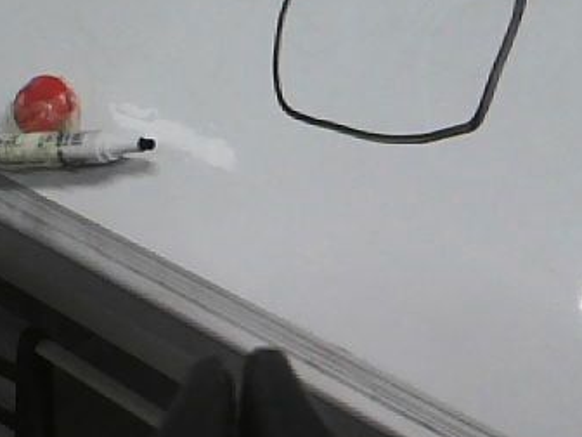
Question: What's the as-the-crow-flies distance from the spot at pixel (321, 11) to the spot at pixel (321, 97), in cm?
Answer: 3.7 centimetres

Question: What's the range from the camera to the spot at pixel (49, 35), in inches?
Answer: 15.8 inches

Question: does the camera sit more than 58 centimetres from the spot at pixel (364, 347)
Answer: no

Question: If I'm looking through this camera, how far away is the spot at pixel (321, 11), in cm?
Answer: 34.9 centimetres

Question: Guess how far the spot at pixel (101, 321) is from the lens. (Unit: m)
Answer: 0.407 metres

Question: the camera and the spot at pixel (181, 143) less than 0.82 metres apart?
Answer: yes

